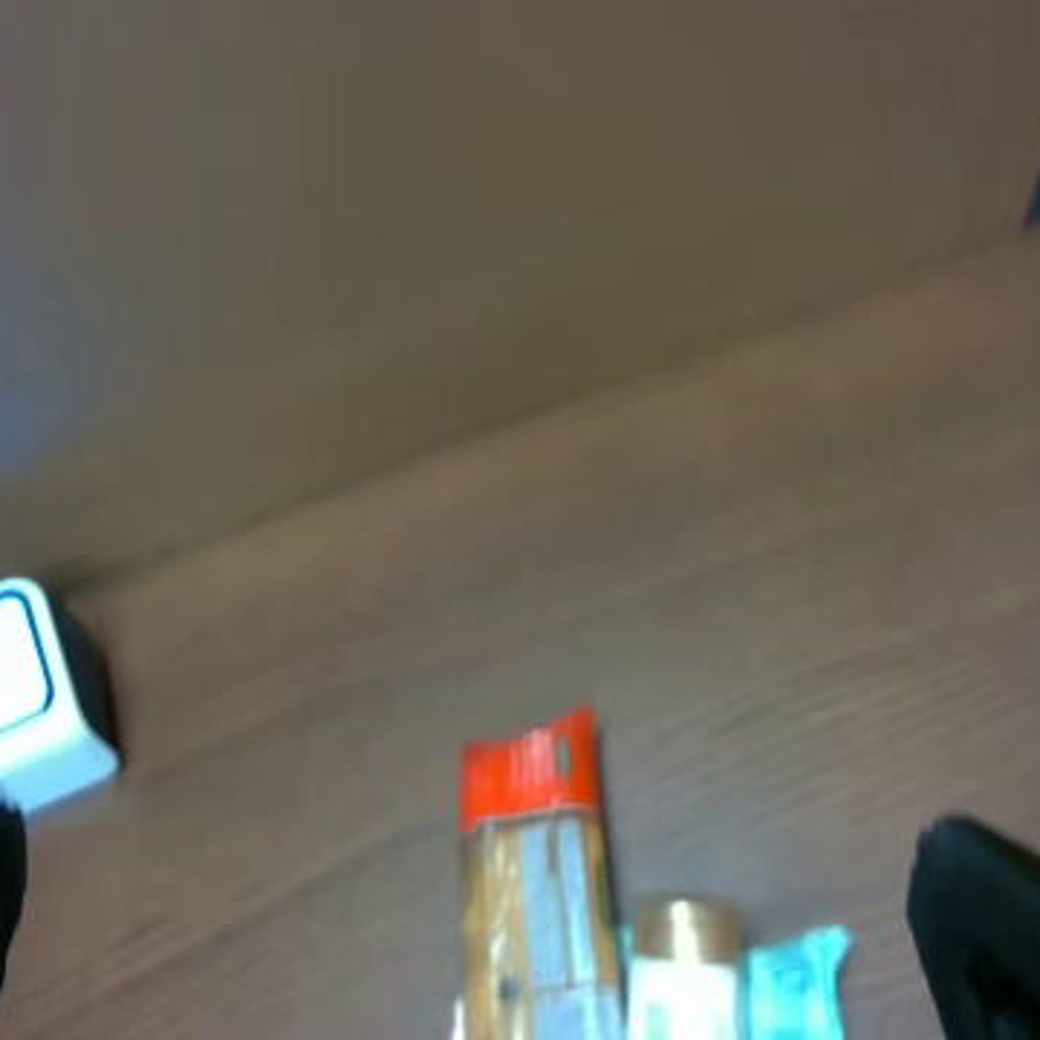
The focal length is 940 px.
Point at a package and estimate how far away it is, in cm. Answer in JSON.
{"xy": [544, 980], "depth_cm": 42.6}
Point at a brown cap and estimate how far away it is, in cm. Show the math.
Position in the image: (686, 928)
Endpoints: (634, 931), (741, 931)
Size in pixels = 741 - 634 = 107 px
Physical size: about 4.6 cm
Depth = focal length * physical size / size in pixels = 940 * 4.6 / 107 = 40.4 cm
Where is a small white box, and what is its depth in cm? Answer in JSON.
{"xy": [10, 680], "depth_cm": 57.5}
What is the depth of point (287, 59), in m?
0.447
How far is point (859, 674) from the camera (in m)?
0.526
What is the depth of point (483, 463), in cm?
67.5
